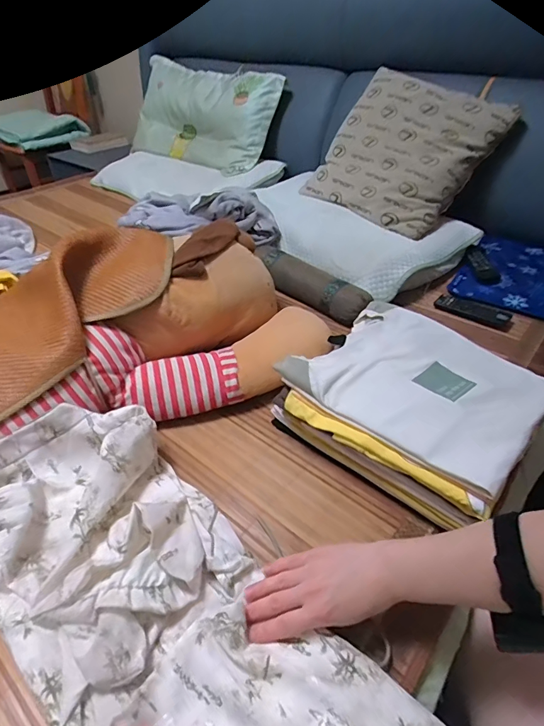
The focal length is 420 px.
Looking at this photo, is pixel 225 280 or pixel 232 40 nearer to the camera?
pixel 225 280

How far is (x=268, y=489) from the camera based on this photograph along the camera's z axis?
58.0cm

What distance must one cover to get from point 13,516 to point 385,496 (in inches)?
18.21

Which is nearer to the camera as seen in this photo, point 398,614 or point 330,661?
point 330,661

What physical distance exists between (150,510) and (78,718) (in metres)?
0.183

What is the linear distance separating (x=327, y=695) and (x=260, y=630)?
0.084 meters

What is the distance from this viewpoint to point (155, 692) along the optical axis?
388 millimetres

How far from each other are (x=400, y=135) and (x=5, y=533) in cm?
125.5

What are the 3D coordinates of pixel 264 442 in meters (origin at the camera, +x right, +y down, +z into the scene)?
(-0.012, 0.124, 0.650)

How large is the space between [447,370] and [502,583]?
1.032 feet

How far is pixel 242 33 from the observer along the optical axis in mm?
1662

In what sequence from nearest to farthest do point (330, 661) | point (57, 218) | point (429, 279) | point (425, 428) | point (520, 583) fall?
1. point (520, 583)
2. point (330, 661)
3. point (425, 428)
4. point (429, 279)
5. point (57, 218)

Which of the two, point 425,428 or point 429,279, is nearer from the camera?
point 425,428

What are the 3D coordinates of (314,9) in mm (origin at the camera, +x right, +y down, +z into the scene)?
(146, -1214, 1441)

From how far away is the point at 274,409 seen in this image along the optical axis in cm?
66.8

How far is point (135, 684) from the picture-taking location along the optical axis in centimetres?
40.4

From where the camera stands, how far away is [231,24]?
5.480 ft

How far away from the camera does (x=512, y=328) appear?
889mm

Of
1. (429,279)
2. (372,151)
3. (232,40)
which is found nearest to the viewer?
(429,279)

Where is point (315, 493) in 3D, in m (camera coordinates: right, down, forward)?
(0.059, 0.179, 0.576)

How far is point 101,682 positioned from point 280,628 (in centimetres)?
17.2

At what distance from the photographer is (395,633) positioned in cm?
44.4

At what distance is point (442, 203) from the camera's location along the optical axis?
106.4 centimetres
